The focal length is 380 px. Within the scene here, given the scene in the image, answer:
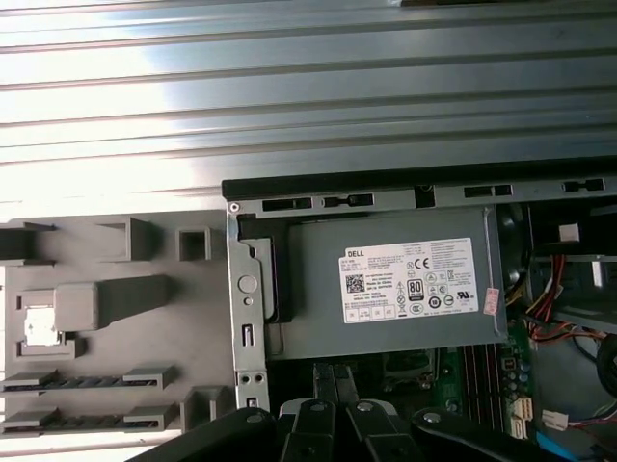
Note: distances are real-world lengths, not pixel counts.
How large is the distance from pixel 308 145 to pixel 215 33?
0.152 meters

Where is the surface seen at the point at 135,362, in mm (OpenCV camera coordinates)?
(-166, 121, 362)

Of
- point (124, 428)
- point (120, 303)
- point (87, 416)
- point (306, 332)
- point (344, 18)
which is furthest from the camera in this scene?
point (344, 18)

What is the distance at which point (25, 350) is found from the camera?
35.1 cm

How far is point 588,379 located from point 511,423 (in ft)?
0.307

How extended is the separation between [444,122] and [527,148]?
88mm

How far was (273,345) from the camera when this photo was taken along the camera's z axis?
214mm

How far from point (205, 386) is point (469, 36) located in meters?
0.441

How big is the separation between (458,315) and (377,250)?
2.32 inches

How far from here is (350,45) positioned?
38.9cm

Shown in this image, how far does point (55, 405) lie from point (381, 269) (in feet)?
1.133

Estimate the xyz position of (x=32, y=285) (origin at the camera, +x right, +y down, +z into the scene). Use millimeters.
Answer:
(-267, 48, 364)

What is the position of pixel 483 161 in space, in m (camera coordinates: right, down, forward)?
(0.177, -0.076, 0.383)

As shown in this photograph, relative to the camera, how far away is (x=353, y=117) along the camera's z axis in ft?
1.262

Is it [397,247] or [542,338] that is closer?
[397,247]

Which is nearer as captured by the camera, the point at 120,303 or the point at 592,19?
the point at 120,303

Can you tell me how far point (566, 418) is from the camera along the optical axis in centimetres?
34.8

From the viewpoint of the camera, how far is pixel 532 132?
386 mm

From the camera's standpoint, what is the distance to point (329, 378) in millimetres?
143

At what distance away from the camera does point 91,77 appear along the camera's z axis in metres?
0.384

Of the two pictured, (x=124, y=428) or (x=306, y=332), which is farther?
(x=124, y=428)

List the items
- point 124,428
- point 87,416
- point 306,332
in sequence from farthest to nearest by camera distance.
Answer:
point 87,416 → point 124,428 → point 306,332

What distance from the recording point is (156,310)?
1.198 ft
